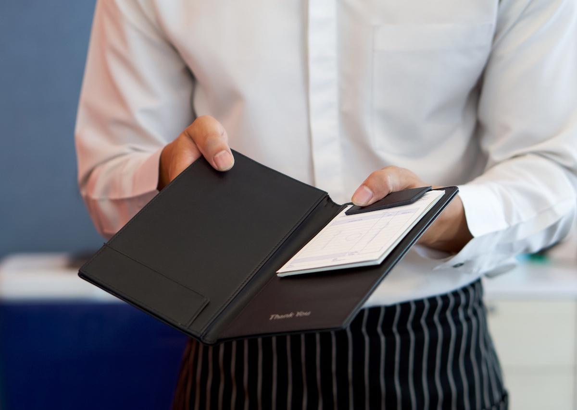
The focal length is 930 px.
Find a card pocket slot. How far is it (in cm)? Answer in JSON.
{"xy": [144, 287], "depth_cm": 66.1}
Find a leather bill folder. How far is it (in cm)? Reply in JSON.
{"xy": [237, 255], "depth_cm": 70.1}
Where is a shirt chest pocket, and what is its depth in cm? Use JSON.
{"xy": [423, 81], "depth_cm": 82.4}
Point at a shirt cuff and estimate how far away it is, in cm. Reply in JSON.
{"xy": [478, 226], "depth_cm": 76.1}
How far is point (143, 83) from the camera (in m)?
0.881
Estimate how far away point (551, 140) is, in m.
0.801
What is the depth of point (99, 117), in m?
0.900
